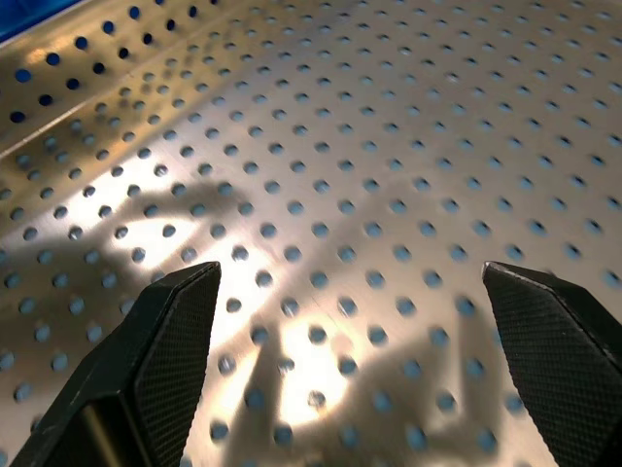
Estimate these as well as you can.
Input: Depth reading at the surface at column 143, row 254 in inches? Just the number.
Output: 6
Input: Depth reading at the surface at column 250, row 337 in inches? Just the number.
Output: 6
Input: Depth reading at the surface at column 102, row 63 in inches? Just the number.
Output: 8
